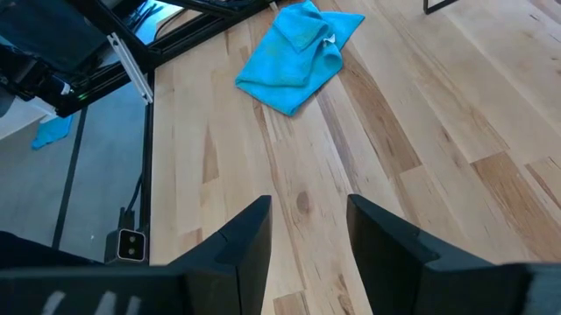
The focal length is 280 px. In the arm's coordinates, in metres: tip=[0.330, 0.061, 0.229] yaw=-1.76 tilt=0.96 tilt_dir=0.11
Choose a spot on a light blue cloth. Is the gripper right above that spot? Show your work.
Light blue cloth: pixel (298, 52)
Spot straight below the gripper: (384, 284)
Error right in the picture ≈ -0.076 m
Error up in the picture ≈ 0.369 m
Picture right, in the arm's axes = (cos(yaw), sin(yaw)) = (cos(-1.76), sin(-1.76)) = (-0.188, -0.982)
Picture up, in the arm's axes = (-sin(yaw), cos(yaw)) = (0.982, -0.188)
Move = error right × picture right + error up × picture up = -0.076 × (-0.188, -0.982) + 0.369 × (0.982, -0.188) = (0.377, 0.005) m
Goal = tip + move = (0.330, 0.061) + (0.377, 0.005) = (0.707, 0.066) m
Distance to move = √(0.377² + 0.005²) = 0.377 m
Lined up (within 0.02 m)? 0.377 ≥ 0.02, so no
